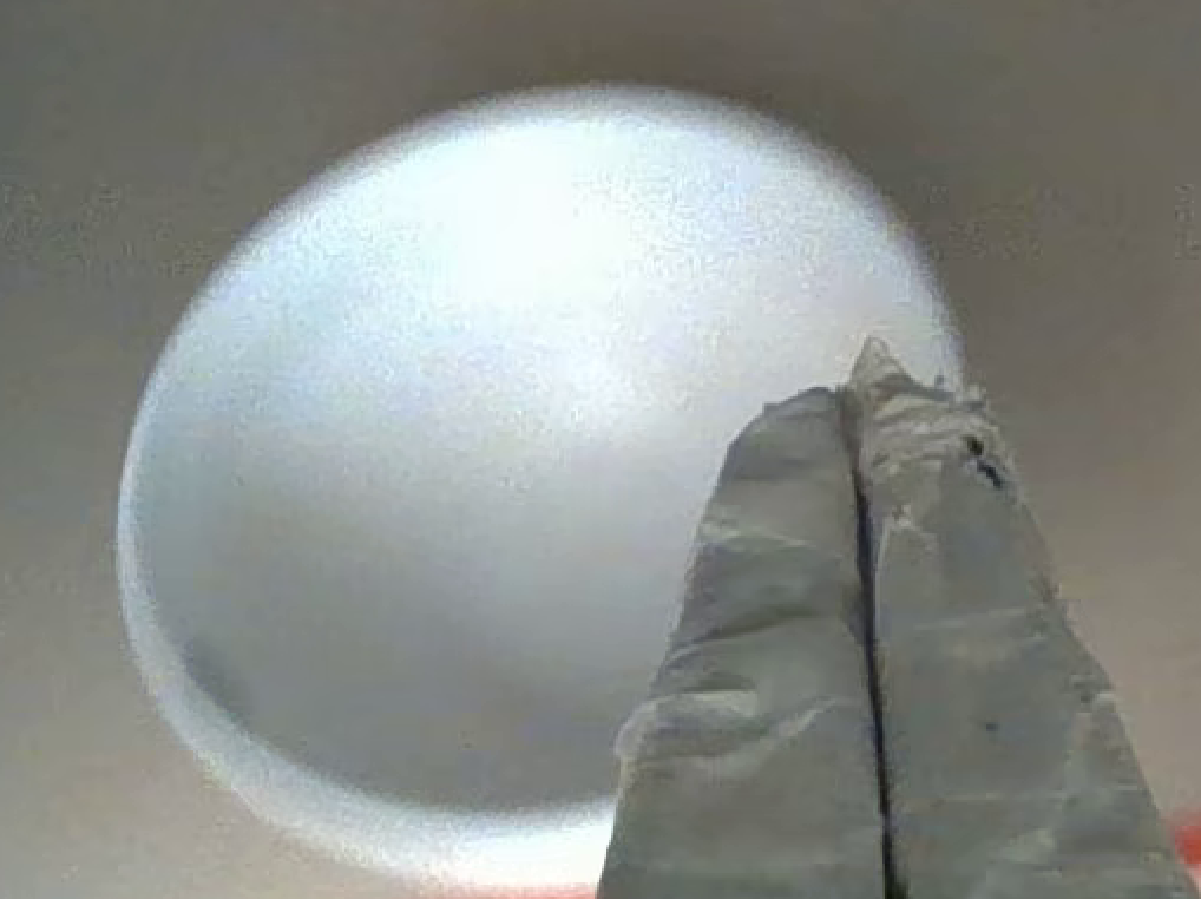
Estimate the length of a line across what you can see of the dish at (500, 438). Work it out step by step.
Physical size ~ 13.0 cm
Edge pixels: (241, 796), (740, 109)
Apparent size = sqrt((740 - 241)**2 + (796 - 109)**2) = 849 px
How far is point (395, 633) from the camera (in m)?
0.23
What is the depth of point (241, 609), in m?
0.22
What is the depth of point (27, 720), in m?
0.27
